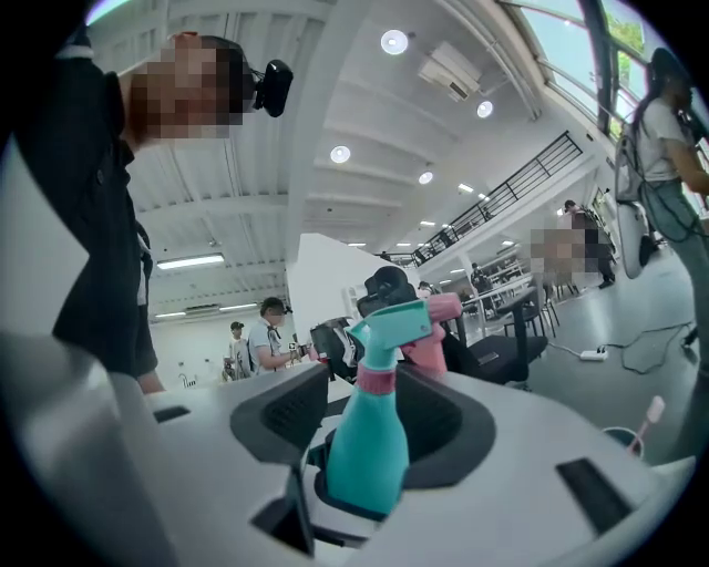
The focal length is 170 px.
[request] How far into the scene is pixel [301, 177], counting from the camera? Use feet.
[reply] Approximately 4.9 ft.
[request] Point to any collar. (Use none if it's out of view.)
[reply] [373, 379]
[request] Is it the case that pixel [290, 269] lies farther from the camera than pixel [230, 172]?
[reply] Yes.
